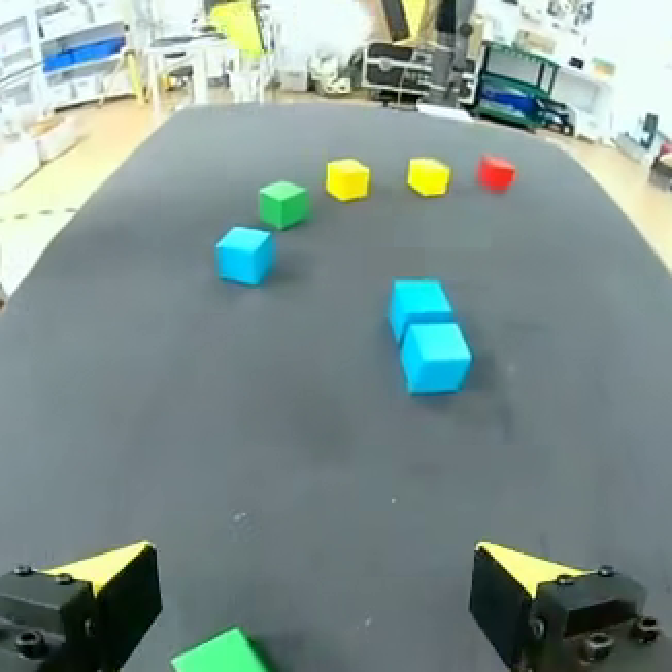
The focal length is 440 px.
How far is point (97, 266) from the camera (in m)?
0.317
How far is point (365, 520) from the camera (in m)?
0.206
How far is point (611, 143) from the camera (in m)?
3.261
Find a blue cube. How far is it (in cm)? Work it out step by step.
Location: (433, 351)
Edges: (434, 325), (438, 393)
Apparent size = √((438 - 434)² + (393 - 325)²) = 68 px
Actual size ≈ 4.0 cm
Depth = focal length · actual size / apparent size = 440 · 4.0 / 68 = 25.9 cm
